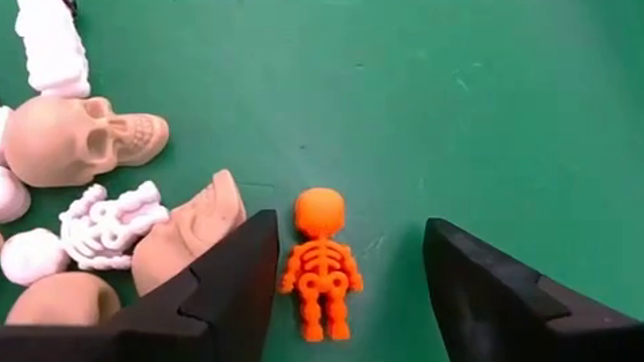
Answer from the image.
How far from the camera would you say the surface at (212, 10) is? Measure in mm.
106 millimeters
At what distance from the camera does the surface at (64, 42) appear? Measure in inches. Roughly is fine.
4 inches
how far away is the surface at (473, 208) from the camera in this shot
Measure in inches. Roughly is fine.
4 inches
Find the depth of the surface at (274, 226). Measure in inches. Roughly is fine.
4 inches
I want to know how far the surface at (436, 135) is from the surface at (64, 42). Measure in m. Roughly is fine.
0.09 meters
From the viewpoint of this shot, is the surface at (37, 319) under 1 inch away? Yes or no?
no
